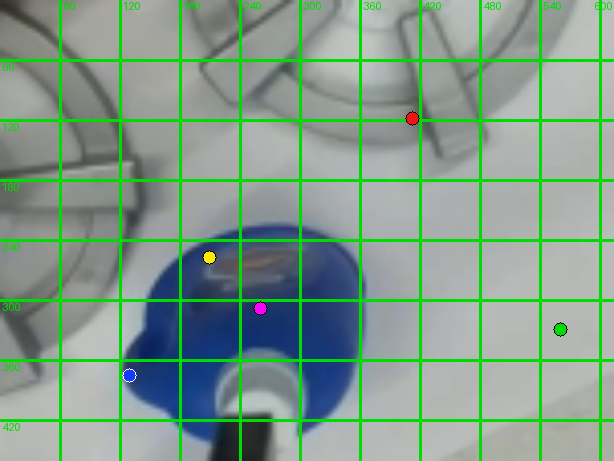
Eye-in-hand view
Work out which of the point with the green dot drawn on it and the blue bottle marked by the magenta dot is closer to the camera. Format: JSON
{"answer": "blue bottle marked by the magenta dot"}

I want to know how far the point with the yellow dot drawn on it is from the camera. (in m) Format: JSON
{"answer_m": 0.394}

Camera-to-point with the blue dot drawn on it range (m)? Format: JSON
{"answer_m": 0.372}

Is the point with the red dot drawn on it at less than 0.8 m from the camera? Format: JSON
{"answer": true}

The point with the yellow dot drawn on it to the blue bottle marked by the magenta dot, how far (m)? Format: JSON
{"answer_m": 0.047}

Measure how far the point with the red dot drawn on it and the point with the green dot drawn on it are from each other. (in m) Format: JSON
{"answer_m": 0.095}

